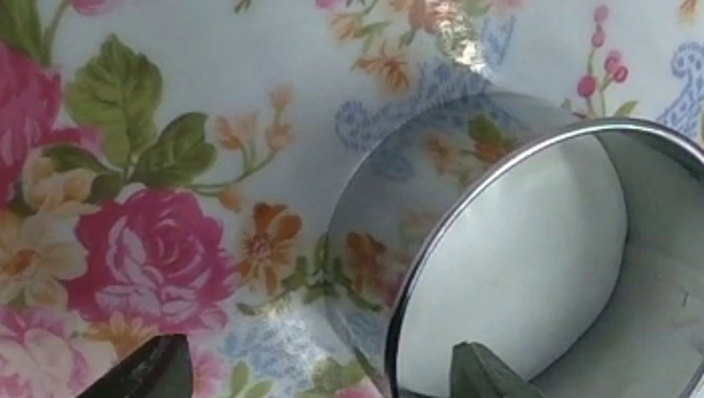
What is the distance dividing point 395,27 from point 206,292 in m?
0.06

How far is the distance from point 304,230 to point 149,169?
3.2 centimetres

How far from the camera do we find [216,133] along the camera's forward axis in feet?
0.51

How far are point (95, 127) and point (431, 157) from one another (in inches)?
2.29

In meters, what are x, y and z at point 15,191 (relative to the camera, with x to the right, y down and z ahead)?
(-0.057, -0.001, 0.145)

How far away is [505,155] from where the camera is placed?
5.63 inches

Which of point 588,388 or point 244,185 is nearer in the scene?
point 244,185

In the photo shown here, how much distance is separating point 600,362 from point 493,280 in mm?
30

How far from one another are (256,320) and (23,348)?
43 millimetres

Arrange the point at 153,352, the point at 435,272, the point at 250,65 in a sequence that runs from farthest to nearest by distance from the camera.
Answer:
the point at 435,272 > the point at 250,65 > the point at 153,352

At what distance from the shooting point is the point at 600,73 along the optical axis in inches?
7.08

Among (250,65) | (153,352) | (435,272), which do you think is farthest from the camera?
(435,272)

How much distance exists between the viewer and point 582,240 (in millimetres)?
188

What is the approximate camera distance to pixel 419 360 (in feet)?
0.60

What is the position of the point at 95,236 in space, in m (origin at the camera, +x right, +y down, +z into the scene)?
(-0.045, 0.007, 0.152)

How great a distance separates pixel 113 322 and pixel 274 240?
0.110 ft

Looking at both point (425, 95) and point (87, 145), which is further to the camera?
point (425, 95)

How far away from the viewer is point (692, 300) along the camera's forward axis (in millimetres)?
171

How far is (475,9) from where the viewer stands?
0.543ft

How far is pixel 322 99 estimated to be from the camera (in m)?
0.16

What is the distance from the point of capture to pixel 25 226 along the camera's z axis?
0.15 meters

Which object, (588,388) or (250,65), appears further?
(588,388)

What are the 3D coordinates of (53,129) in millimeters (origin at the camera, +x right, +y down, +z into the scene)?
(-50, -12, 144)
